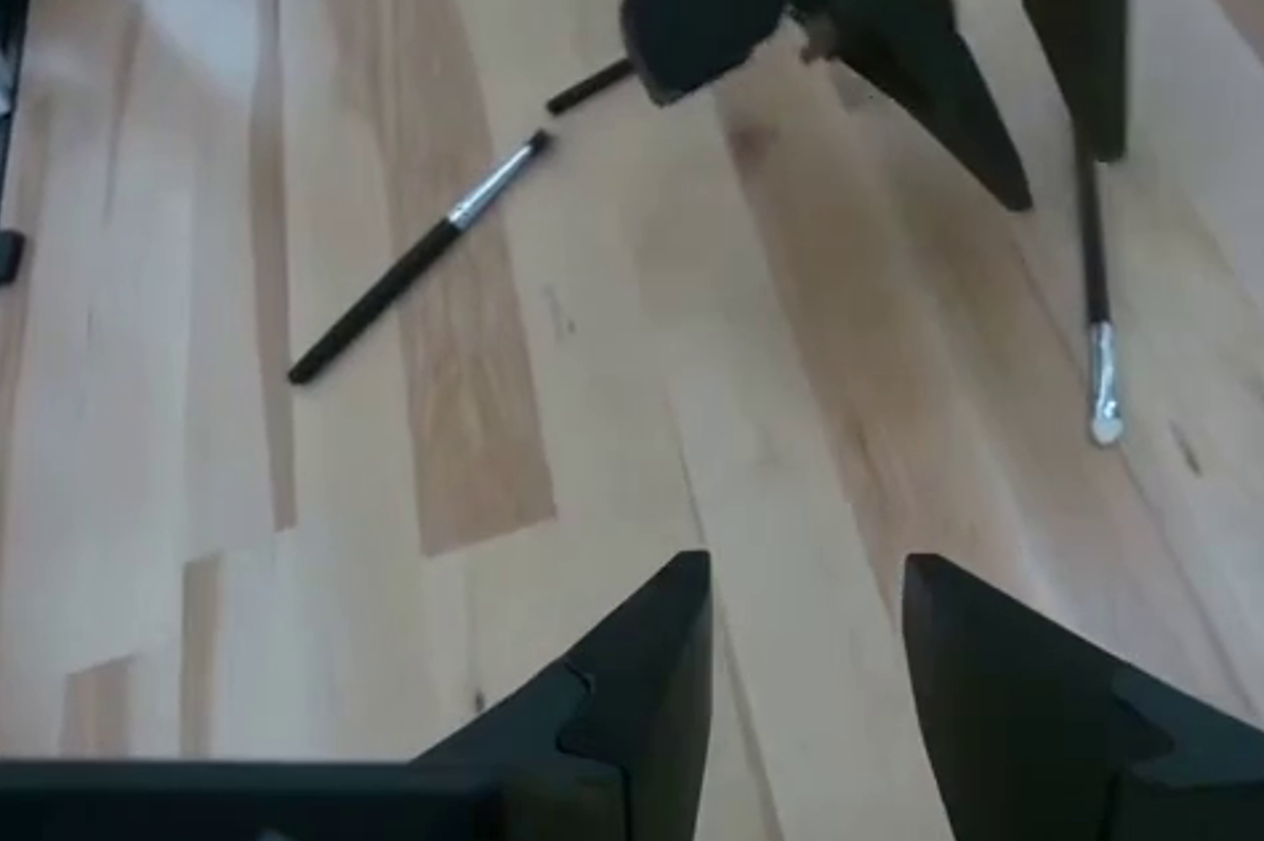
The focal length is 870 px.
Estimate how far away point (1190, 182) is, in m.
0.27
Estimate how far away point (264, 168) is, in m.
0.35
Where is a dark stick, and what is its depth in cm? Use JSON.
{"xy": [432, 246], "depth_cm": 31.4}
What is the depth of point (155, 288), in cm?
34.0
